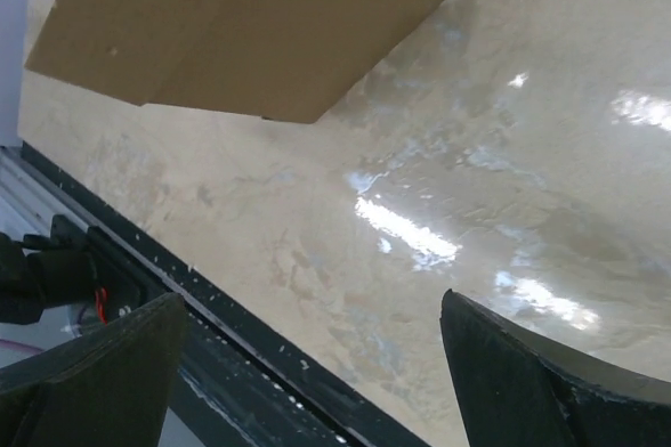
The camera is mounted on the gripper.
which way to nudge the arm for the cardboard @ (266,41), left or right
left
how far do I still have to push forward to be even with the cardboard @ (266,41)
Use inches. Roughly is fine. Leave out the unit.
5
